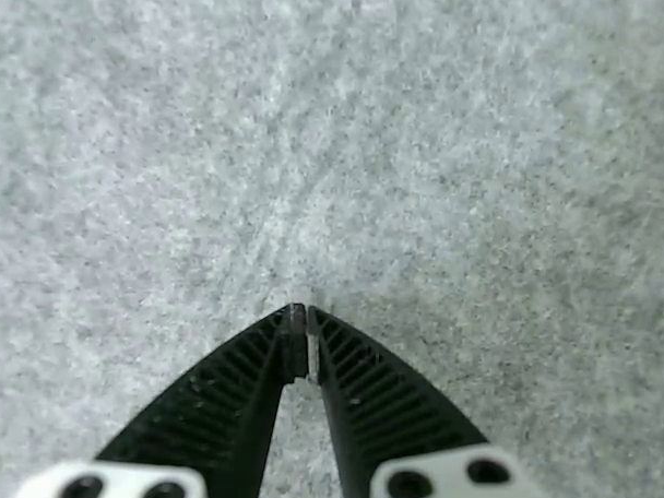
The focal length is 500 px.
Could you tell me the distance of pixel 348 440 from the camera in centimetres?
8.5

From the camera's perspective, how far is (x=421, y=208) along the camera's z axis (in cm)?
12.5

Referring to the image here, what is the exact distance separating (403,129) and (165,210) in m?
0.07

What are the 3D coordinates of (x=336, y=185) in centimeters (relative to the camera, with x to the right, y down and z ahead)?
(0.1, -1.6, 12.5)

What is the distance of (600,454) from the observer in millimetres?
131

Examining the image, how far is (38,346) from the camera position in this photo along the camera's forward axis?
0.449 ft

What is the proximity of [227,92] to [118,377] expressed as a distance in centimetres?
8.2

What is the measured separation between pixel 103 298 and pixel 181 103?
2.21 inches

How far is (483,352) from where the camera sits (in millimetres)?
129

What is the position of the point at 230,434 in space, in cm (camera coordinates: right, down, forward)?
(-1.7, 3.2, 8.7)

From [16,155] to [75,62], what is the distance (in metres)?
0.03

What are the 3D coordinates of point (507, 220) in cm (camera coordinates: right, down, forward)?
(4.4, -0.7, 12.4)

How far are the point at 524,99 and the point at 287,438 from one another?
105 mm

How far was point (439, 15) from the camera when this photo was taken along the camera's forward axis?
119mm

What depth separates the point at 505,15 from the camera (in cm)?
11.8

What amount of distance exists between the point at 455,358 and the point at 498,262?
0.089 feet

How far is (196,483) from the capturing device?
7.3 centimetres

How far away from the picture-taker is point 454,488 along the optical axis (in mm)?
73
